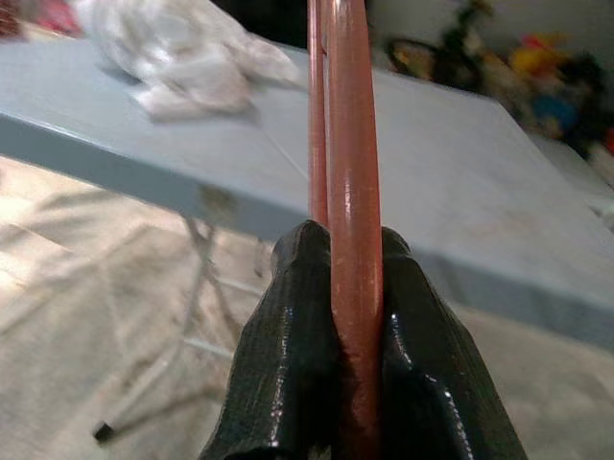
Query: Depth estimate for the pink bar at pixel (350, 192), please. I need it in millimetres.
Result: Estimated at 70 mm.
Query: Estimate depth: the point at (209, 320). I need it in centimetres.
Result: 112.9 cm.
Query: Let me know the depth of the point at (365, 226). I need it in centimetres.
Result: Roughly 6.7 cm from the viewpoint.
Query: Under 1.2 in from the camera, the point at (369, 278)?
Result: no
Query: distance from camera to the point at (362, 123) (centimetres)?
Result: Depth: 7.8 cm.
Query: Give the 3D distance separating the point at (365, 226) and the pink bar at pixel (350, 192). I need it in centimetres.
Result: Looks like 0.7 cm.
